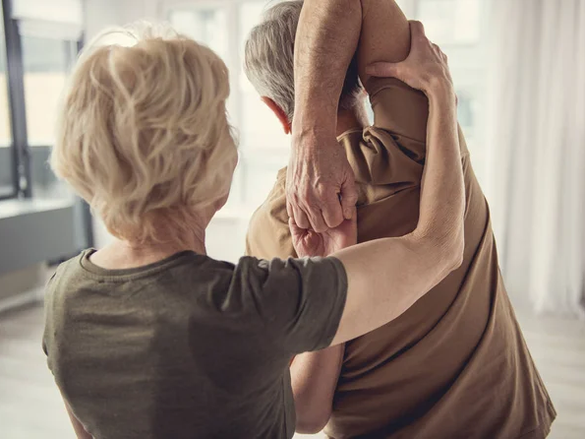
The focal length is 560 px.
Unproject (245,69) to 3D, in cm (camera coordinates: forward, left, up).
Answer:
(112, 9, 30)

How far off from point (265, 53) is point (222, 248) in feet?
14.1

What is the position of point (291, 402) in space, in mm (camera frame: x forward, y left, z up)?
(855, 1, -278)

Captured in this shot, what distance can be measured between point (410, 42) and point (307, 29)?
18cm

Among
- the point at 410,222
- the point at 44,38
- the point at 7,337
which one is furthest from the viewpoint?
the point at 44,38

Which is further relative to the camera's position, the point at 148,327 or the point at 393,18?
the point at 393,18

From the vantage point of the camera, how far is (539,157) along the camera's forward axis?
13.0ft

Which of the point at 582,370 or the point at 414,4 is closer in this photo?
the point at 582,370

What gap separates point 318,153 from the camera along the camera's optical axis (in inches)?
35.9

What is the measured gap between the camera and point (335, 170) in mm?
906

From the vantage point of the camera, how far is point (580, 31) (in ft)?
12.3

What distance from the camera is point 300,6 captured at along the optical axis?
1046 mm

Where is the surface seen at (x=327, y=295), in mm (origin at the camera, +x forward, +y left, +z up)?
(675, -43, -92)

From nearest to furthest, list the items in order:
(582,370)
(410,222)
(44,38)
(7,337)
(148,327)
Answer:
(148,327) → (410,222) → (582,370) → (7,337) → (44,38)

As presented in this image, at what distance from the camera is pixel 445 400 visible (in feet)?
3.16

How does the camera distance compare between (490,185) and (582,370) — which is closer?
(582,370)

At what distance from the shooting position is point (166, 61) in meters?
0.69

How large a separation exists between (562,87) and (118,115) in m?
3.84

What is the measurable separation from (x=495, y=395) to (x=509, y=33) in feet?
11.5

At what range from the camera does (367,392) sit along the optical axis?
100cm

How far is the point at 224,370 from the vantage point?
67 cm

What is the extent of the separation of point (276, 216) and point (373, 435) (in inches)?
17.2

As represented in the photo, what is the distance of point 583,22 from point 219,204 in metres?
3.79
